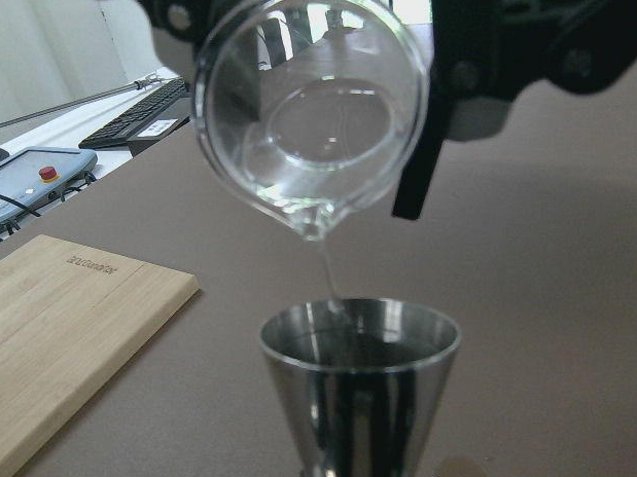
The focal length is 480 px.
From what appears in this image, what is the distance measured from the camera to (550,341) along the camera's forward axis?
1.135ft

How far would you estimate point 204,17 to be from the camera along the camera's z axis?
0.12 metres

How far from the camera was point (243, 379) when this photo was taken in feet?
1.18

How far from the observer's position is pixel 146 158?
73.8 centimetres

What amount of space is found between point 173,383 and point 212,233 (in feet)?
0.67

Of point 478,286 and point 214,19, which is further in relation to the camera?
point 478,286

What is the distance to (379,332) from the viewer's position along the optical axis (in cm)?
13.6

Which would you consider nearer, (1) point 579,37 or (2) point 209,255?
(1) point 579,37

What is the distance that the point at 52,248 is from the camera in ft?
1.72

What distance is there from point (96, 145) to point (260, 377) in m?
0.92

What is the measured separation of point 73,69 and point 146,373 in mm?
2342

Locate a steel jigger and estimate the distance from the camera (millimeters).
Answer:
[358,384], 101 millimeters

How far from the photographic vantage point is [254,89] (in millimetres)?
120

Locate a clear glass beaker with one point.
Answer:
[312, 112]

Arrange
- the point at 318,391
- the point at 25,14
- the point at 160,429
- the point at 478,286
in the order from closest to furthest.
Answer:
the point at 318,391 < the point at 160,429 < the point at 478,286 < the point at 25,14

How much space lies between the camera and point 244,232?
52.6cm

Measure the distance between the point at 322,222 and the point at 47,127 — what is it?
1.37m

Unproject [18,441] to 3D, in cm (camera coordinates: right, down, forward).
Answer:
(-20.3, 13.8, 32.2)

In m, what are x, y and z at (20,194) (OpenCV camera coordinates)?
(-0.546, -0.080, 0.872)
